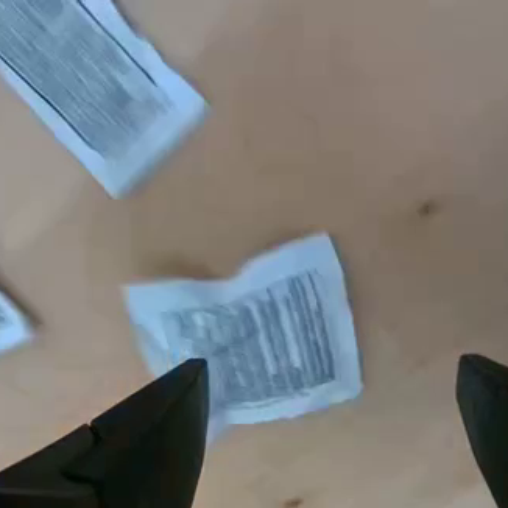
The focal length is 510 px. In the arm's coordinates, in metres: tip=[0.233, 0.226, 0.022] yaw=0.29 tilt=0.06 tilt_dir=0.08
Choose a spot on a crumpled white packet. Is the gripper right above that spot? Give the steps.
Crumpled white packet: at (250, 331)
Going straight down, the gripper lands at: (316, 324)
Error right in the picture ≈ -0.017 m
Error up in the picture ≈ -0.001 m
Picture right, in the arm's axes = (cos(yaw), sin(yaw)) = (cos(0.29), sin(0.29)) = (0.958, 0.286)
Picture up, in the arm's axes = (-sin(yaw), cos(yaw)) = (-0.286, 0.958)
Move = error right · picture right + error up · picture up = -0.017 · (0.958, 0.286) + (-0.001) · (-0.286, 0.958) = (-0.016, -0.006) m
New position = tip + move = (0.233, 0.226) + (-0.016, -0.006) = (0.217, 0.220) m
Distance to move = √((-0.016)² + (-0.006)²) = 0.017 m
Lined up (within 0.02 m)? 0.017 < 0.02, so yes
